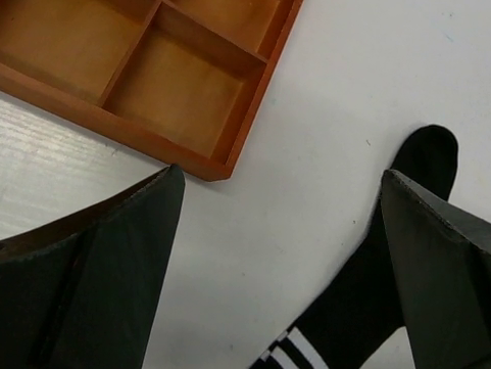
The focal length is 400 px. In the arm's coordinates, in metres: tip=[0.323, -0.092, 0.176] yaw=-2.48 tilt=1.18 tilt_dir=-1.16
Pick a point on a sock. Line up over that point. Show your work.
Sock: pixel (355, 313)
Where the gripper would land: (173, 198)
Gap right in the picture ≈ 0.160 m
Gap up in the picture ≈ -0.091 m
Picture right, in the arm's axes = (cos(yaw), sin(yaw)) = (cos(-2.48), sin(-2.48)) = (-0.789, -0.614)
Picture up, in the arm's axes = (-sin(yaw), cos(yaw)) = (0.614, -0.789)
Move = gap right · picture right + gap up · picture up = 0.160 · (-0.789, -0.614) + (-0.091) · (0.614, -0.789) = (-0.182, -0.026) m
Target = tip + move = (0.323, -0.092) + (-0.182, -0.026) = (0.141, -0.118) m
Length of the move = √((-0.182)² + (-0.026)²) = 0.184 m
Lined up before moving (within 0.02 m)? 0.184 ≥ 0.02, so no
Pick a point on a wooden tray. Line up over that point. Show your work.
Wooden tray: pixel (136, 4)
Where the gripper would land: (173, 198)
Gap right in the picture ≈ -0.042 m
Gap up in the picture ≈ 0.129 m
Picture right, in the arm's axes = (cos(yaw), sin(yaw)) = (cos(-2.48), sin(-2.48)) = (-0.789, -0.614)
Picture up, in the arm's axes = (-sin(yaw), cos(yaw)) = (0.614, -0.789)
Move = gap right · picture right + gap up · picture up = -0.042 · (-0.789, -0.614) + 0.129 · (0.614, -0.789) = (0.112, -0.076) m
Target = tip + move = (0.323, -0.092) + (0.112, -0.076) = (0.435, -0.168) m
Length of the move = √(0.112² + (-0.076)²) = 0.135 m
Lined up before moving (within 0.02 m)? 0.135 ≥ 0.02, so no
